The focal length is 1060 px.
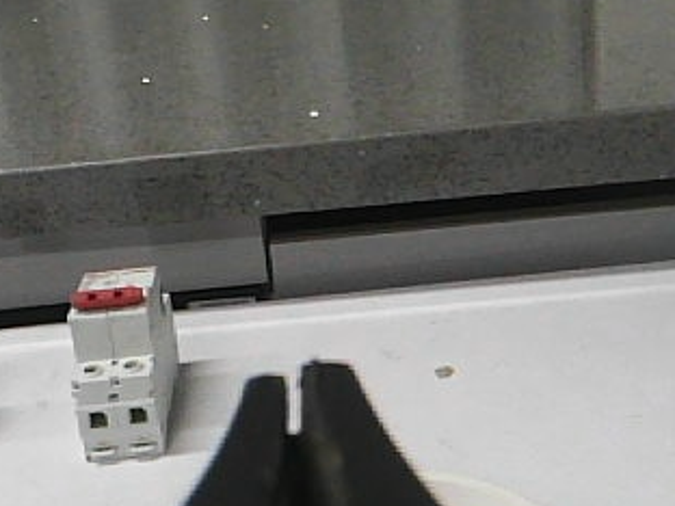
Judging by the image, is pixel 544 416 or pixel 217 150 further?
pixel 217 150

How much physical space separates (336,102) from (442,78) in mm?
72

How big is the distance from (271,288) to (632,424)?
22.8 cm

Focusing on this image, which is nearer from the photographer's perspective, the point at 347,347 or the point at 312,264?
the point at 347,347

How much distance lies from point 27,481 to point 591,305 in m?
0.295

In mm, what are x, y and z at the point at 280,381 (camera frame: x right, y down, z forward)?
(-6, 13, 109)

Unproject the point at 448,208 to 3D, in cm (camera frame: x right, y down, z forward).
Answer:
(6.4, -2.6, 61.6)

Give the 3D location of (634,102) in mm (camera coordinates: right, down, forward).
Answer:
(159, -81, 573)

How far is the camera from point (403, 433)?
482mm

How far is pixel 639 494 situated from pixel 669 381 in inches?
3.29

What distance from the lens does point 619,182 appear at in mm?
579

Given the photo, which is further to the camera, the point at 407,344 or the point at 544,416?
the point at 407,344

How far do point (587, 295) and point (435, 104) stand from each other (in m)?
0.132

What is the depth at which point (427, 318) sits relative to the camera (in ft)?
1.878

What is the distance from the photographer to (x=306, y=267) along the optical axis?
615 millimetres

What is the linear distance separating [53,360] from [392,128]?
0.219 metres

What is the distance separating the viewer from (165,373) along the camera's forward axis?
0.501 metres

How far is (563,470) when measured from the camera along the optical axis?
0.451 metres

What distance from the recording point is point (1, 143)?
60.0cm

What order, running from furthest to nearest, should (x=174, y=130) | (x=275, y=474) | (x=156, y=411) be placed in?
(x=174, y=130) → (x=156, y=411) → (x=275, y=474)

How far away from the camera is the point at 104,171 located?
0.559m

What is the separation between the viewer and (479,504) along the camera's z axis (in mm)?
419

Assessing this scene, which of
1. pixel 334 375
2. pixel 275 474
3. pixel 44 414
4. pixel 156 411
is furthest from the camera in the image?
pixel 44 414
